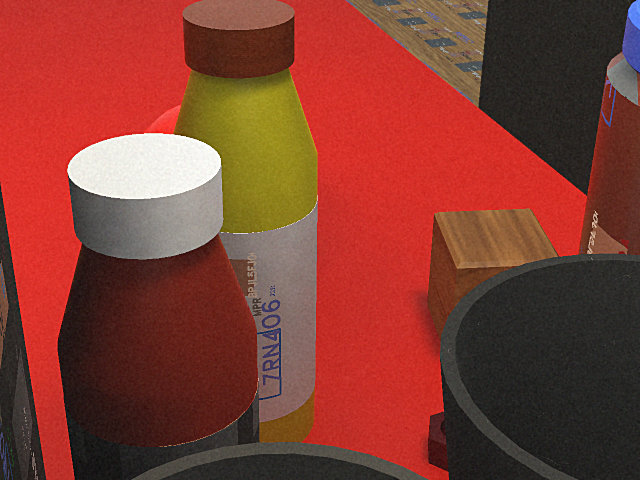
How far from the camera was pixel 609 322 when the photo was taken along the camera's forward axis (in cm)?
24.7

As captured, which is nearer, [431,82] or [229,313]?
[229,313]

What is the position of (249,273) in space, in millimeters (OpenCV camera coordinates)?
(-20, 9, 295)

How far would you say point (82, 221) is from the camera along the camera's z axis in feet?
0.661

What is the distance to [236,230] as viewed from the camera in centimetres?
28.8

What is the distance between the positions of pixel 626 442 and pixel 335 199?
0.247 metres

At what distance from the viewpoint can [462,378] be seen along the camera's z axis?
0.222 metres

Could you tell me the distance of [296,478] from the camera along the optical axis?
7.12 inches

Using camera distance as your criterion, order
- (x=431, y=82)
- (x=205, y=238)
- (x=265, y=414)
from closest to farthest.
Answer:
1. (x=205, y=238)
2. (x=265, y=414)
3. (x=431, y=82)

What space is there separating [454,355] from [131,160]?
0.246ft

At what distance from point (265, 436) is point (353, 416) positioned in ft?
0.120

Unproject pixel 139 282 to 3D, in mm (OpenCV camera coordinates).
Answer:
(-35, 8, 203)

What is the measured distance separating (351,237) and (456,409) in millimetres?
260

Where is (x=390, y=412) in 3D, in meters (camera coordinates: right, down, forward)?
(0.024, 0.058, 0.350)

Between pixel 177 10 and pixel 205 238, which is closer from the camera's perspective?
pixel 205 238

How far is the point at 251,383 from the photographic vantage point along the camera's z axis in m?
0.225

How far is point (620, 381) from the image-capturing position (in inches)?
9.93

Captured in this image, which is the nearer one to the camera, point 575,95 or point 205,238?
point 205,238

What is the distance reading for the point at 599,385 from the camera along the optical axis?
0.253 meters

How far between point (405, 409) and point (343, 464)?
0.177 m

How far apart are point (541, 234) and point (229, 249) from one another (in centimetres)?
13.1

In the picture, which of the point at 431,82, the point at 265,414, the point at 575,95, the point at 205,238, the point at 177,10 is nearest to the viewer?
the point at 205,238

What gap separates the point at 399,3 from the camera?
3.559 metres
